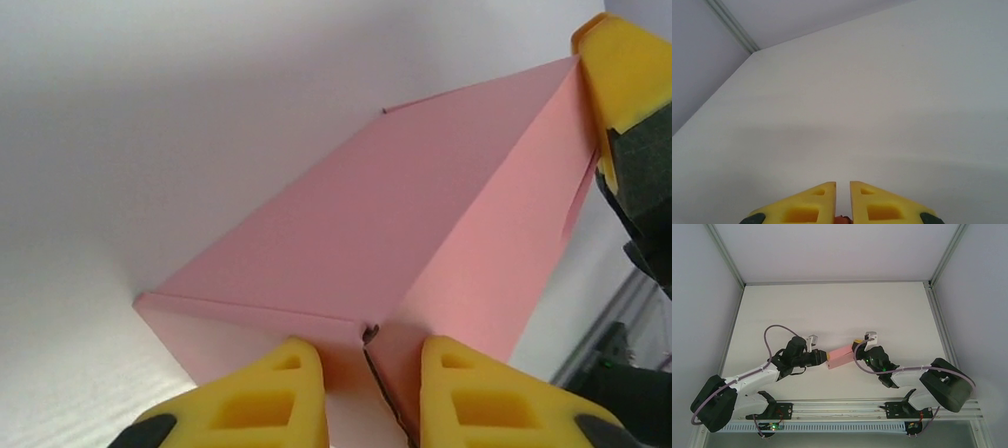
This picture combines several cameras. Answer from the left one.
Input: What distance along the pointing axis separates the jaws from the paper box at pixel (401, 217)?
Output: 3.0 centimetres.
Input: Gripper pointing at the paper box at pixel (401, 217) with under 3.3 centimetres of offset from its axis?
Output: Yes.
